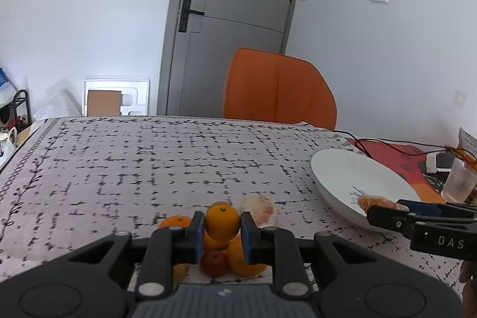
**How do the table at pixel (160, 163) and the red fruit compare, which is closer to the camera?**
red fruit

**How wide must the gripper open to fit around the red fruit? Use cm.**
2.5

